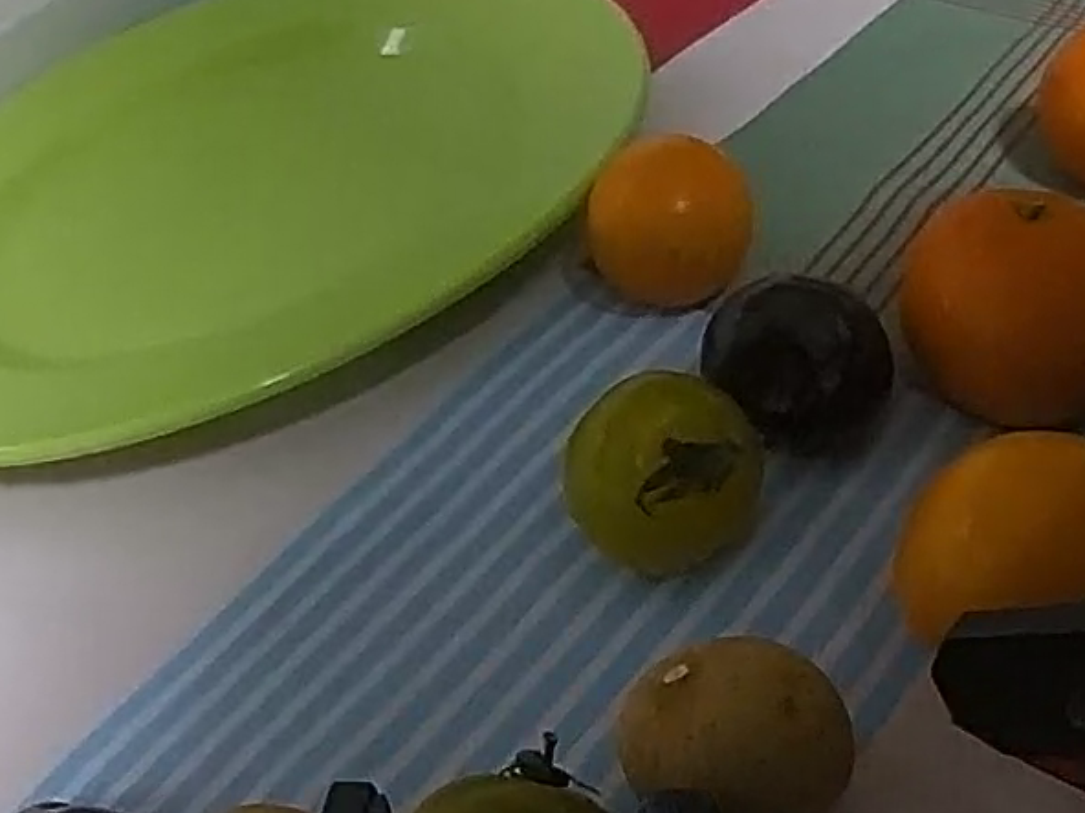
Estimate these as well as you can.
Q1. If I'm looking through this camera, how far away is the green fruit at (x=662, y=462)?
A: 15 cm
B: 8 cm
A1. A

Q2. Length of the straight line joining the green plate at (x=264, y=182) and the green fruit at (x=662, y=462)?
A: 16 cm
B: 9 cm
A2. A

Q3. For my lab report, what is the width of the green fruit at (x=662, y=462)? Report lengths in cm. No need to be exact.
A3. 3 cm

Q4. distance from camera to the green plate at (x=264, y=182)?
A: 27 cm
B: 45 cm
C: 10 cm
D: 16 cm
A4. A

